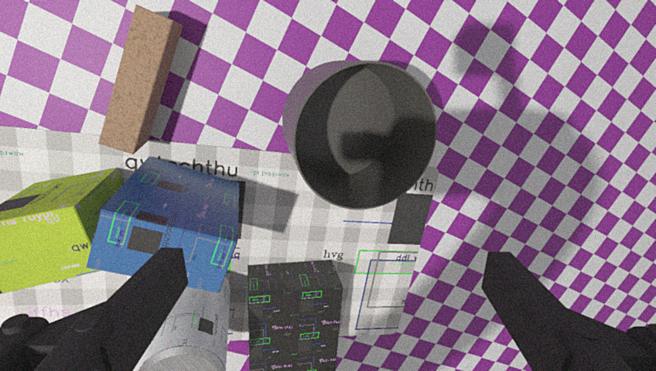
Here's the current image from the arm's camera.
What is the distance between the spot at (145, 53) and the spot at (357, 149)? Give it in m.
0.20
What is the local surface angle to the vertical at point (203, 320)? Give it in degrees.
0
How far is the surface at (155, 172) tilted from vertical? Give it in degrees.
0
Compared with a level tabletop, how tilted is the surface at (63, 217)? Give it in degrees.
0
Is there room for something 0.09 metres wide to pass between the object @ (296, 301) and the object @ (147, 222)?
no
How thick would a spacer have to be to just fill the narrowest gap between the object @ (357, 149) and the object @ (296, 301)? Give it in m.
0.10
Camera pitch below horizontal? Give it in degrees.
66
